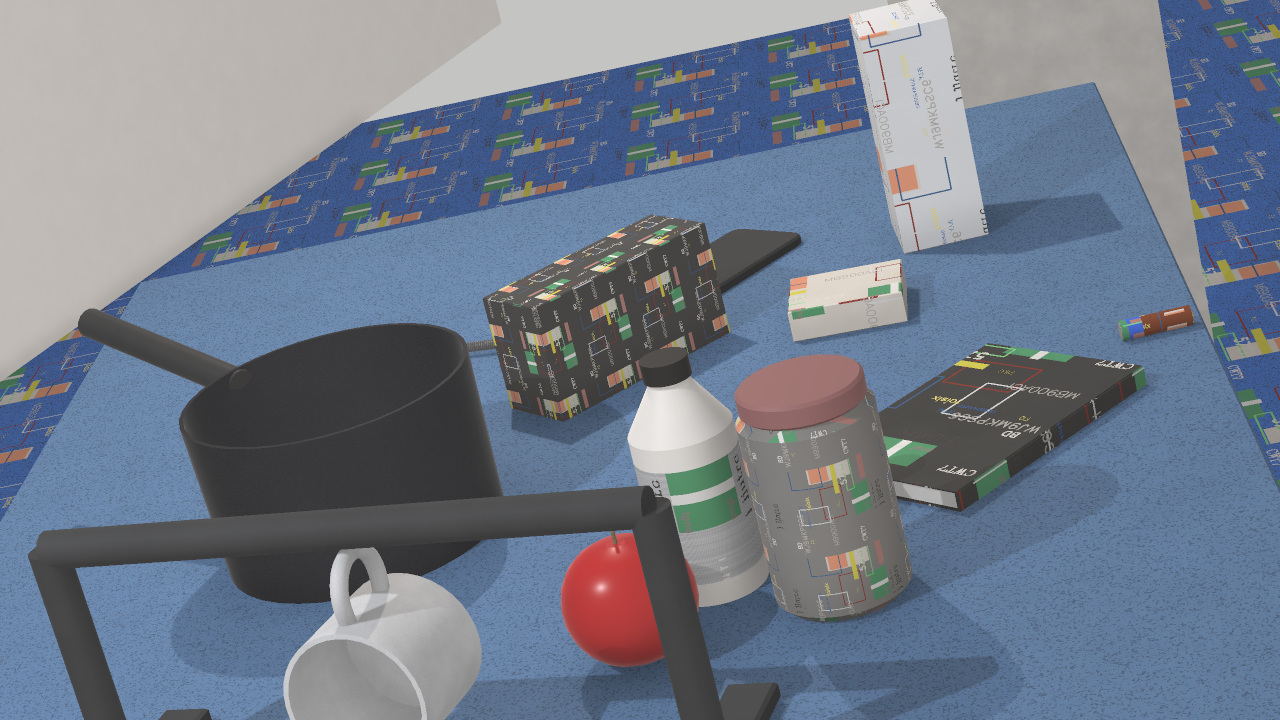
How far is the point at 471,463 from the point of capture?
1.806 meters

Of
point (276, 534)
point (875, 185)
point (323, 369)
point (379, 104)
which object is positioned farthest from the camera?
point (379, 104)

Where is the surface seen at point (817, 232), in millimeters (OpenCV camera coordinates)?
(146, -105, 2237)

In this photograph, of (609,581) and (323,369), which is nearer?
(609,581)

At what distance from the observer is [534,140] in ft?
19.859

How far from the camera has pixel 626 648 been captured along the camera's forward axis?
61.61 inches

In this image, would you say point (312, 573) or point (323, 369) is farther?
point (323, 369)

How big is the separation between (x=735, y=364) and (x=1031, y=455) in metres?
0.334

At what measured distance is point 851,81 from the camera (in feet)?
19.399

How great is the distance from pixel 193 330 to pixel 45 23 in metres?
3.297

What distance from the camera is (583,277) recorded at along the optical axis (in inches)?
78.12

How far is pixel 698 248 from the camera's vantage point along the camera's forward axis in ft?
6.686

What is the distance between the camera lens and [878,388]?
190.3 cm

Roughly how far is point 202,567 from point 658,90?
4398 mm

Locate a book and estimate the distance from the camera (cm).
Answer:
(994, 419), 177.4 cm

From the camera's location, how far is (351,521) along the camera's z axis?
145.2 centimetres

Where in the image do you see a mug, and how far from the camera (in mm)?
(395,629), 1464 mm

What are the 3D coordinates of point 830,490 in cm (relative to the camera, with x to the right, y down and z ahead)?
(10.9, 7.5, 155.6)

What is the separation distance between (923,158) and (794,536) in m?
0.615
